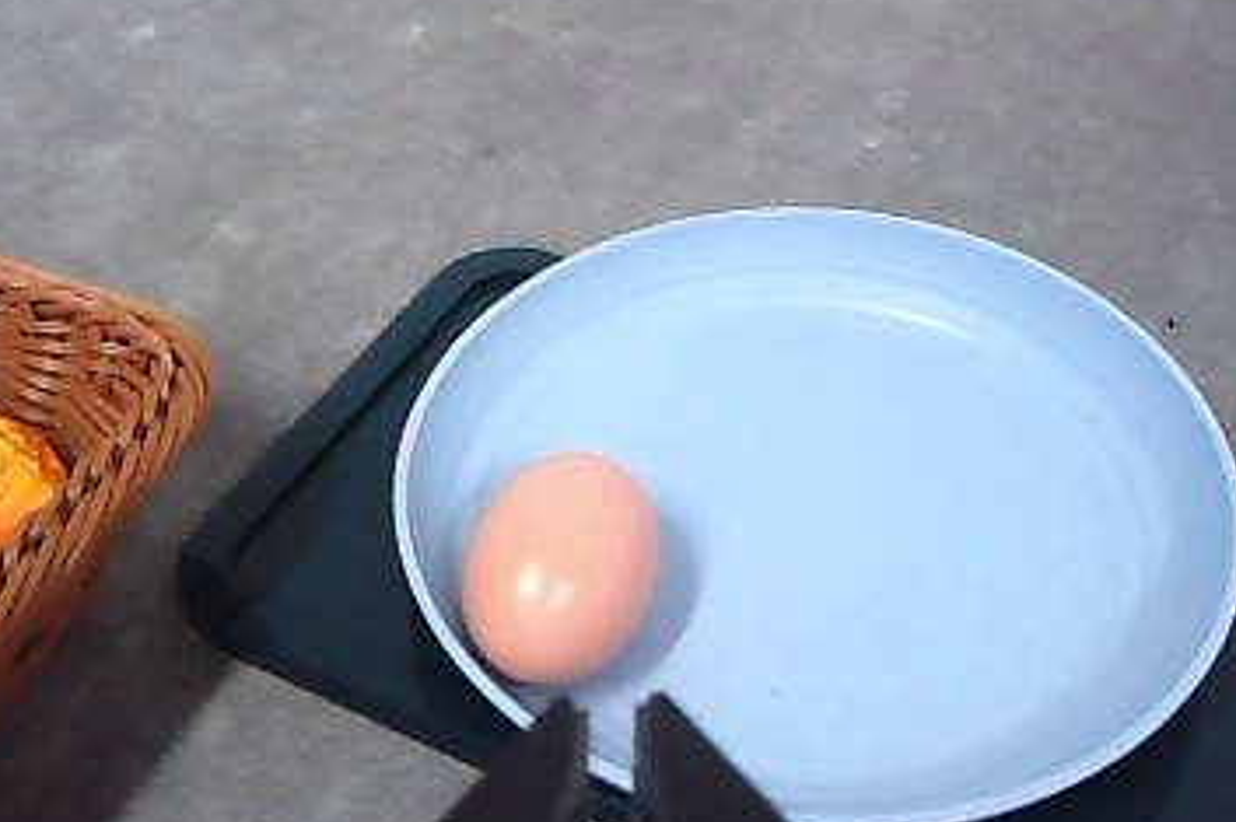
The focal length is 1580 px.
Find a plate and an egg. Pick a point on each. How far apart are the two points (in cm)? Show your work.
Plate: pixel (943, 487), depth ≈ 40.3 cm
Egg: pixel (561, 557), depth ≈ 34.4 cm
Gap in the image plane ≈ 9.6 cm
Depth gap = 40.3 - 34.4 = 5.9 cm
Straight-line distance = √(gap in the image plane² + depth gap²) = √(9.6² + 5.9²) = 11.3 cm
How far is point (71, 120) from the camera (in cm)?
55.9
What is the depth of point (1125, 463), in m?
0.40
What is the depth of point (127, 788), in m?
0.35
